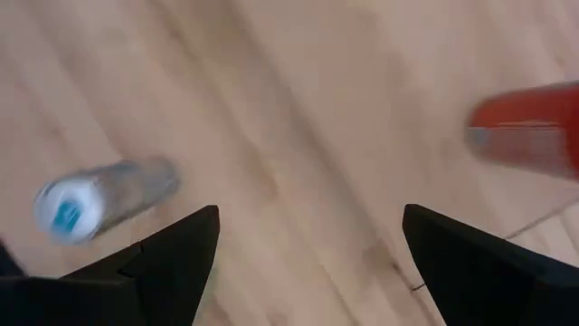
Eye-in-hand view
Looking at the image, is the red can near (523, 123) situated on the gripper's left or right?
right

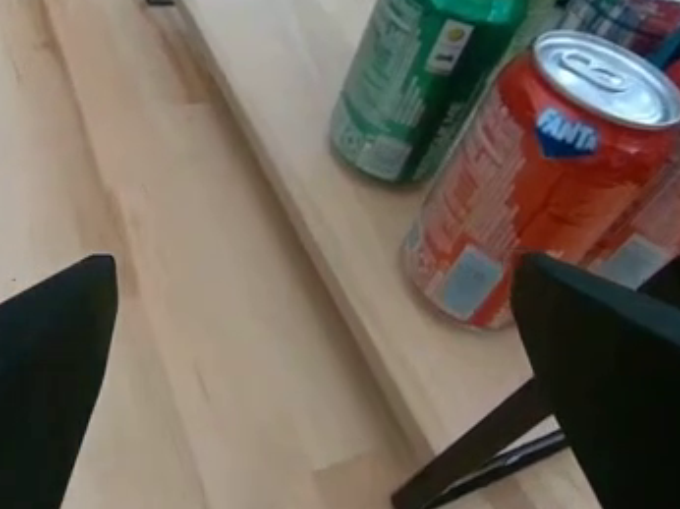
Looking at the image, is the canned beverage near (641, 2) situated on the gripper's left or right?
right

